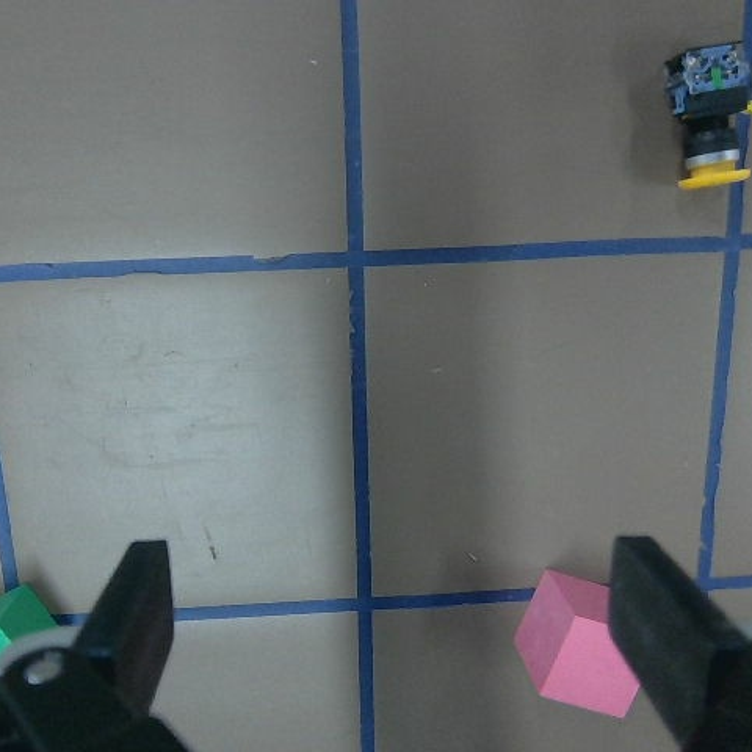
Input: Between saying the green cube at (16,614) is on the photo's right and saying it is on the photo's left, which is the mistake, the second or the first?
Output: The first
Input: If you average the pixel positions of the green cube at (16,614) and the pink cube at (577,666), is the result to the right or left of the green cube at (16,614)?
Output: Right
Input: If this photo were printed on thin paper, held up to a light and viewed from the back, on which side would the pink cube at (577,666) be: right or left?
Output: Left
